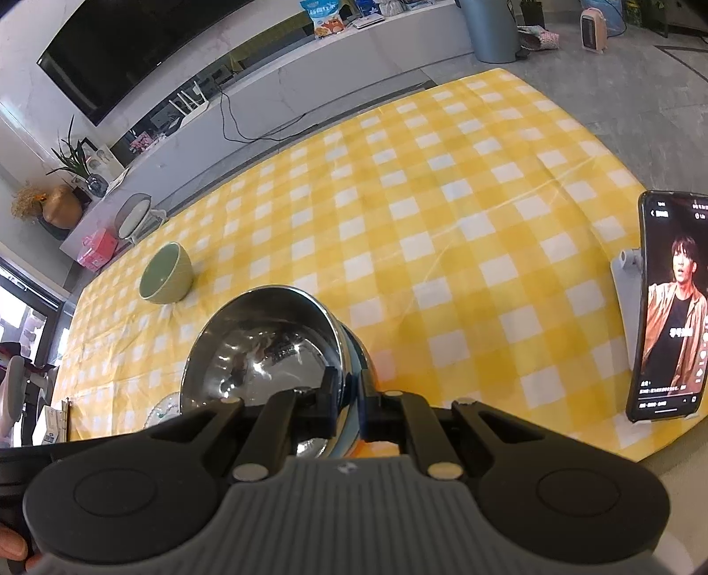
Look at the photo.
is the spot at pixel (467, 176) closer than 30 inches to the camera
True or false?
True.

is the spot at pixel (237, 263) closer than 7 inches to the camera
True or false?
False.

is the spot at pixel (404, 201) closer than 7.2 inches to the camera
True or false?
False.

